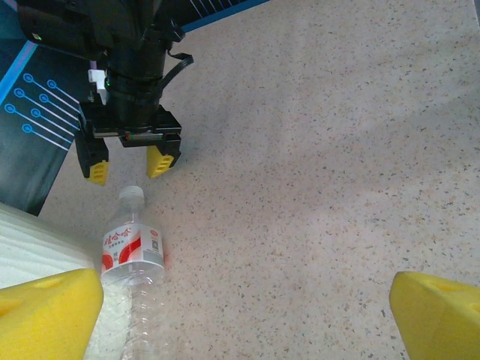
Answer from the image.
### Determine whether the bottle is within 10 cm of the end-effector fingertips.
No

